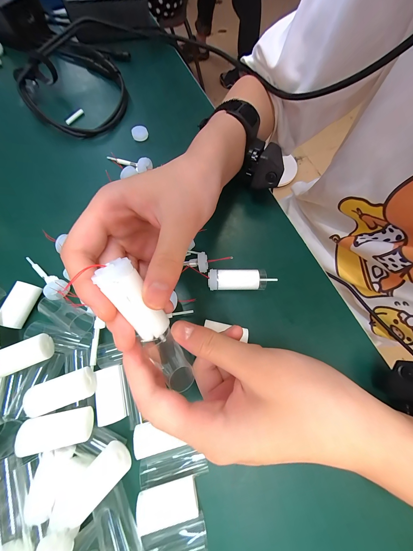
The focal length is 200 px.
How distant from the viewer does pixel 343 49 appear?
166 millimetres

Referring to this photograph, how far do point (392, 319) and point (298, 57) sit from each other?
1.045 feet

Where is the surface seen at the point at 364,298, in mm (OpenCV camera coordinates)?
(234, 34, 301)

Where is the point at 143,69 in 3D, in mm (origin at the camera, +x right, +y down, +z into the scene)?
(-108, -350, 344)

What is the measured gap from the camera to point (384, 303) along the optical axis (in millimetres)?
280

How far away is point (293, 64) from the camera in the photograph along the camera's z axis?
19.8cm

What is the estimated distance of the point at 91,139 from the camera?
278 millimetres

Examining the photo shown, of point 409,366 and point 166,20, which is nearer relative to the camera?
point 409,366

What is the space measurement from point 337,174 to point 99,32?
418 millimetres

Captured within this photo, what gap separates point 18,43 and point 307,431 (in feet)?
2.009

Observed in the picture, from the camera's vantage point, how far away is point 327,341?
199 millimetres

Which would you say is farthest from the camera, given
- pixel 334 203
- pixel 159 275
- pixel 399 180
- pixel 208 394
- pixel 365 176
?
pixel 334 203

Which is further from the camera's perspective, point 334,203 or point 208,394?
point 334,203

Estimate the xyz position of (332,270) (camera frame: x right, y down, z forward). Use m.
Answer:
(0.204, -0.007, 0.327)

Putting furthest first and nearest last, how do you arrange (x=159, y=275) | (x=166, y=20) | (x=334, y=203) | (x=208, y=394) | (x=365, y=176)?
(x=166, y=20) → (x=334, y=203) → (x=365, y=176) → (x=208, y=394) → (x=159, y=275)

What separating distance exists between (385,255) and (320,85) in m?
0.184

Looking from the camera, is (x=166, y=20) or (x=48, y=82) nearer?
(x=48, y=82)

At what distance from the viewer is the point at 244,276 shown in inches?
7.81

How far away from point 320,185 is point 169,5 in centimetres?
158.8

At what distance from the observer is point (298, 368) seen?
0.345 ft

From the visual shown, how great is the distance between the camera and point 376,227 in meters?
0.258

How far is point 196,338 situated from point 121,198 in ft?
0.310

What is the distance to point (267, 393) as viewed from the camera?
101 mm
